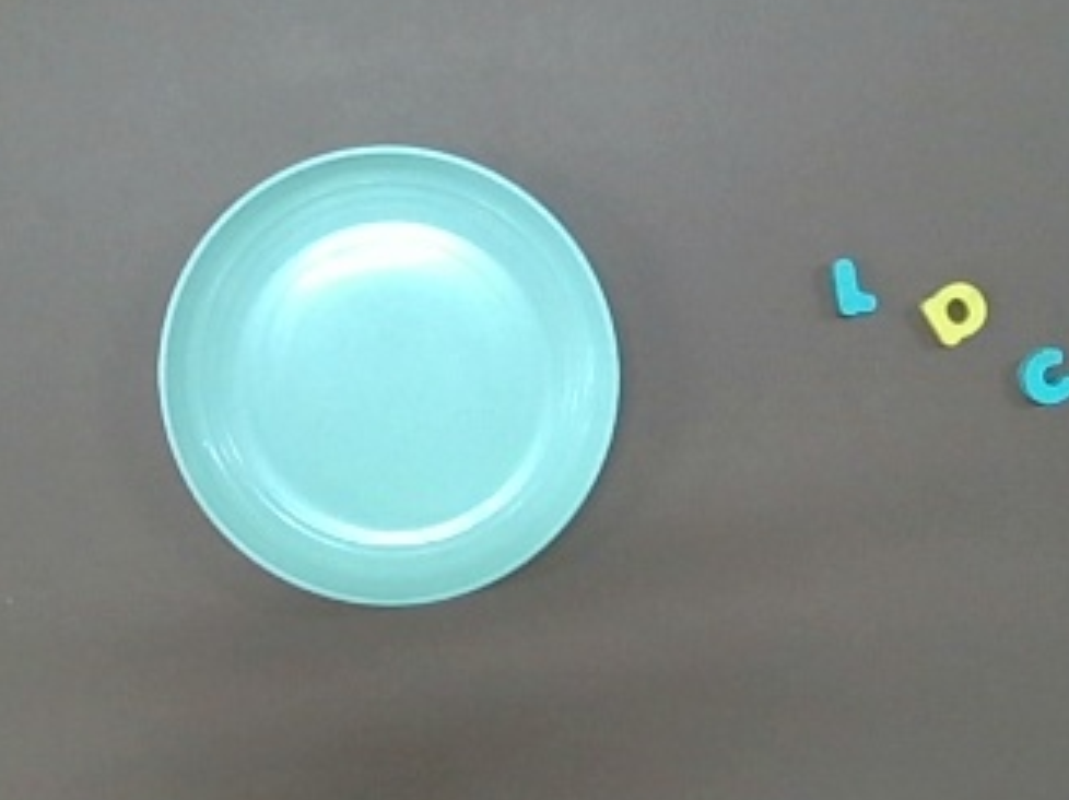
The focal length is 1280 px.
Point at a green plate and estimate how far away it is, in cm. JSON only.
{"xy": [388, 352], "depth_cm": 56.2}
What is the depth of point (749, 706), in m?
0.590
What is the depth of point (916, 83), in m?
0.555
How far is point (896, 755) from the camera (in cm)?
59.4
